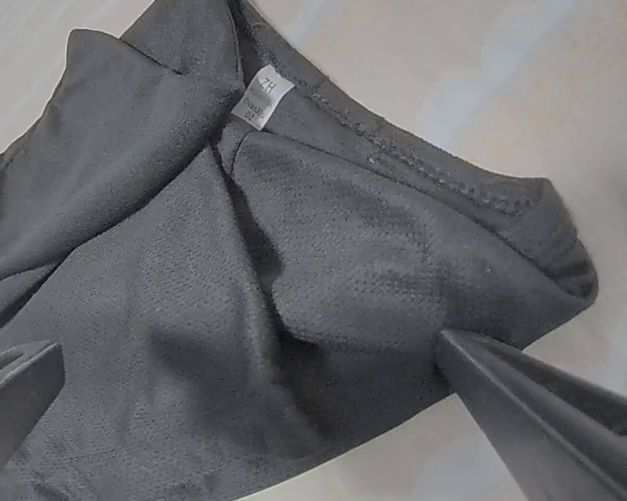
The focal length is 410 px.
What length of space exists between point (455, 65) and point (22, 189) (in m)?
0.21

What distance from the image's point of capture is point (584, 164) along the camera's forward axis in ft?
0.31

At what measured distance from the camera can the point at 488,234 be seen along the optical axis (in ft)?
0.31

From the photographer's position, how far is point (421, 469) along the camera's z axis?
99 millimetres

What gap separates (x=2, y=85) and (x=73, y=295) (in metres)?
0.27

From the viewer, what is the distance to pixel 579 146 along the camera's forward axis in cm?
9.5

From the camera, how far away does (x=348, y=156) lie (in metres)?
0.12

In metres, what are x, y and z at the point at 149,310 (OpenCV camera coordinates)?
(-0.050, 0.020, 0.122)

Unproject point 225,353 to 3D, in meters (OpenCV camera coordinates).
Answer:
(-0.023, 0.028, 0.110)

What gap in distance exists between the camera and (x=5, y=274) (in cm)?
16.1

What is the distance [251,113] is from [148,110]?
0.147 feet

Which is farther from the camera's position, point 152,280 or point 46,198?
point 46,198

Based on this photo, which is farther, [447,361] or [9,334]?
[9,334]

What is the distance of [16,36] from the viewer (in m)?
0.29

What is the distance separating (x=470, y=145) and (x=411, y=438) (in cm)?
7.5

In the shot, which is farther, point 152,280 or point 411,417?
point 152,280

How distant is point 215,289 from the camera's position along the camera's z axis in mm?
113

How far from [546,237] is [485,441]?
49 mm

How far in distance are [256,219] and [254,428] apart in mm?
58

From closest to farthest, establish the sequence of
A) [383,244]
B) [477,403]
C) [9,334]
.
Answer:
[477,403] → [383,244] → [9,334]

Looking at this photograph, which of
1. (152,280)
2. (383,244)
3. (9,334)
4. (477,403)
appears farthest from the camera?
(9,334)

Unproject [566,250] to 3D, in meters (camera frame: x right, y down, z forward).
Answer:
(0.057, 0.002, 0.088)

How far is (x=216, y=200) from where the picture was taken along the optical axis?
12.3 centimetres
